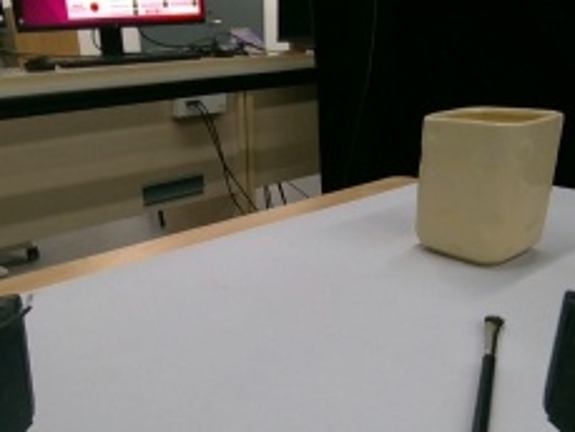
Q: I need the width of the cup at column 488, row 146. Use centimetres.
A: Around 9.7 cm across.
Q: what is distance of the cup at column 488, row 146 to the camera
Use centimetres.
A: Roughly 38.8 cm.
